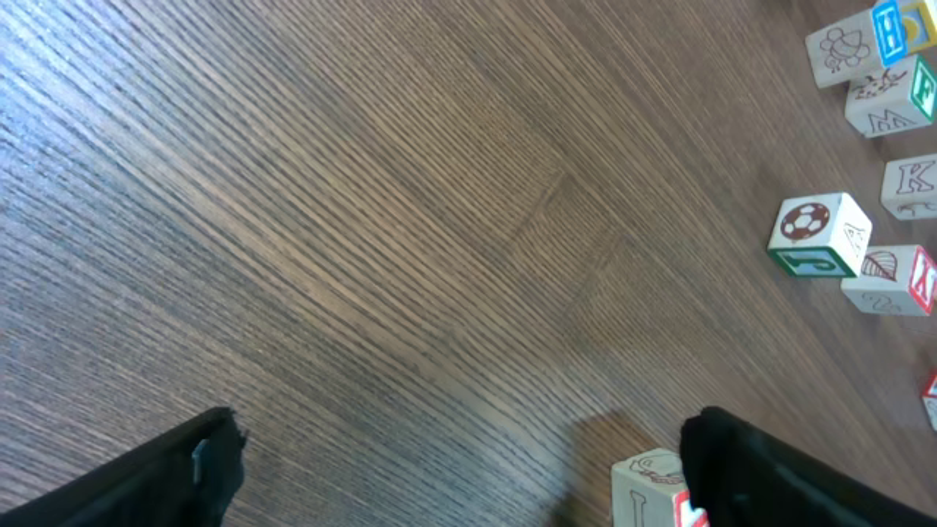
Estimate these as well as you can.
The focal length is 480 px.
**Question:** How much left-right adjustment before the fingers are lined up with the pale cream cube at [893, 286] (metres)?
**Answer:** right by 0.231 metres

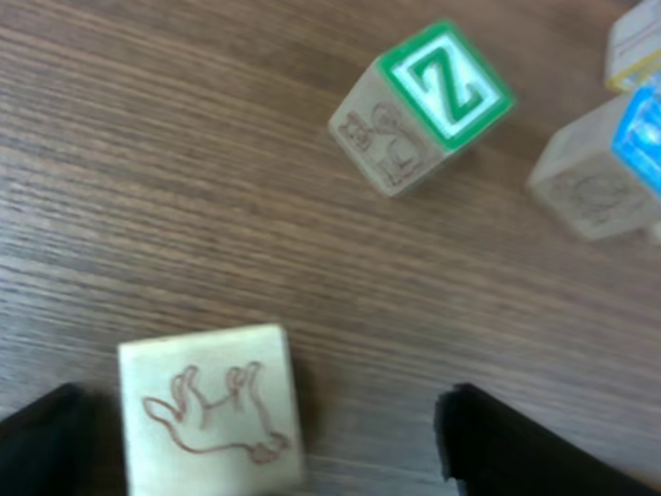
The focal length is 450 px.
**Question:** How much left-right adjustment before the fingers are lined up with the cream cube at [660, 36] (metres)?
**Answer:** right by 0.140 metres

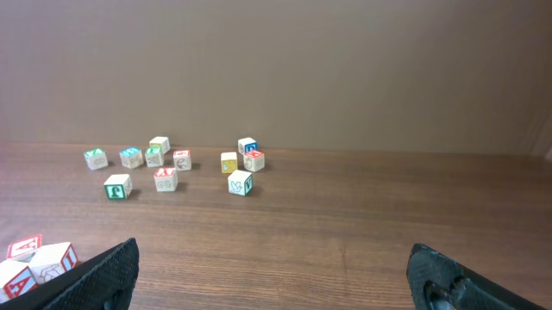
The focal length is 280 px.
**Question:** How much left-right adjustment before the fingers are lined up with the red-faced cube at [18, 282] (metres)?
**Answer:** left by 0.259 metres

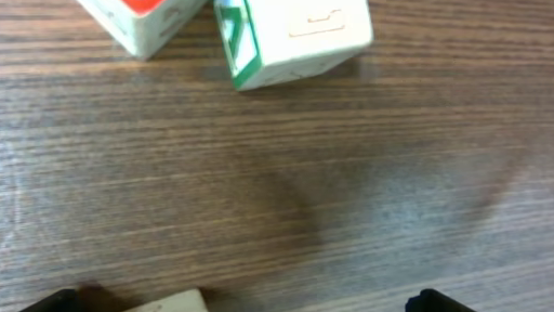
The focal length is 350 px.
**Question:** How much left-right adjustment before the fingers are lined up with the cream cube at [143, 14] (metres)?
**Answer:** left by 0.021 metres

